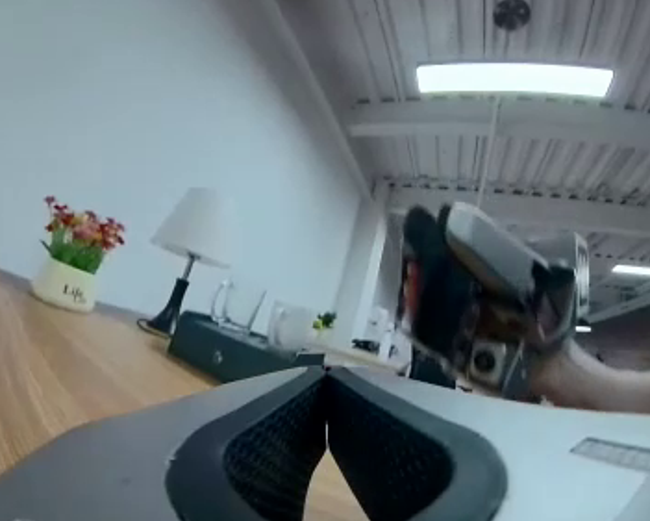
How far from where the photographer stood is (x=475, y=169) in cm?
303.3

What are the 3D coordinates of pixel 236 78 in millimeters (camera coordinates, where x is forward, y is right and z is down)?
(1367, -519, -1048)

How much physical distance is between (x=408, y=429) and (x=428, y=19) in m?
2.425

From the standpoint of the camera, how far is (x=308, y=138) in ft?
7.148

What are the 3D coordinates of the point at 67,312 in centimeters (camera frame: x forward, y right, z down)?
(39.7, -45.9, 11.0)

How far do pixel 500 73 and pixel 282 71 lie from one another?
57.42 inches

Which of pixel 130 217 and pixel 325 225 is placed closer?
pixel 130 217

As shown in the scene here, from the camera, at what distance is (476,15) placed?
4.546 ft

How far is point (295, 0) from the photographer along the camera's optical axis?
1470 millimetres

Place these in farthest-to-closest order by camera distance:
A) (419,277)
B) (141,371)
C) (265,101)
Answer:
(265,101), (141,371), (419,277)

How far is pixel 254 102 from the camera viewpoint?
1.545 meters

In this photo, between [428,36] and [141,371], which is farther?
[428,36]

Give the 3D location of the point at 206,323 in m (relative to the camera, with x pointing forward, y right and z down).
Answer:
(0.483, -0.212, 0.118)

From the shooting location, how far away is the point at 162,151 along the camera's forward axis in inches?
43.15

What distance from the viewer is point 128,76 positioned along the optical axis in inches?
33.50

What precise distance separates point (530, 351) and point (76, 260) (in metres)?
0.666

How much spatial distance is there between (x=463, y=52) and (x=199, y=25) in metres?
1.936

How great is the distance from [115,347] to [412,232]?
0.443 m

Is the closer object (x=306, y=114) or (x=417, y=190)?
(x=306, y=114)

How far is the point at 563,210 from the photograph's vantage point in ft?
9.576

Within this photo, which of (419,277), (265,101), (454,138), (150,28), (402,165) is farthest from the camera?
(402,165)

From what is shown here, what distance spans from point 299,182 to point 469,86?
4.654 feet

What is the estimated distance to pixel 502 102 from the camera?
1990 mm
